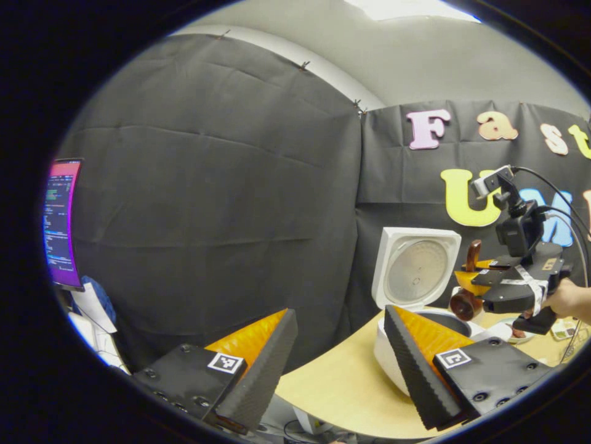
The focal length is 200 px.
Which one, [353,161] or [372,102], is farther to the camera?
[372,102]

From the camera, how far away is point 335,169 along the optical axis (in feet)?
3.479

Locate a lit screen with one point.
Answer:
(60, 226)

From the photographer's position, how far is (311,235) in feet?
3.129

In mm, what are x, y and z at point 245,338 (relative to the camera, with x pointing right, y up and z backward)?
(-35, -79, -98)

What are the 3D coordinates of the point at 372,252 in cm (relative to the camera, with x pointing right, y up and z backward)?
(43.1, -19.8, -103.3)

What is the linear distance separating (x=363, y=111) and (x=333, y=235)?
3.773 ft

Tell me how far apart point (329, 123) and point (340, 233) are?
74.9 centimetres

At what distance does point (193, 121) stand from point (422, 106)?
4.412ft

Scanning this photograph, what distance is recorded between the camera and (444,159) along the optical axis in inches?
31.07

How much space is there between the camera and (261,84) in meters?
0.700

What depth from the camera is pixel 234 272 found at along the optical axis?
2.306ft

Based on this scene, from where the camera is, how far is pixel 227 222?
684mm

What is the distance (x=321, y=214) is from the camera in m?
0.996

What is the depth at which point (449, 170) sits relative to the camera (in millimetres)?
759

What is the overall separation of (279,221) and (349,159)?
26.54 inches

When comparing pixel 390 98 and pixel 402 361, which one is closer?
pixel 402 361

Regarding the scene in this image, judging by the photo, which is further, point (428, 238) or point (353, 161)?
point (353, 161)
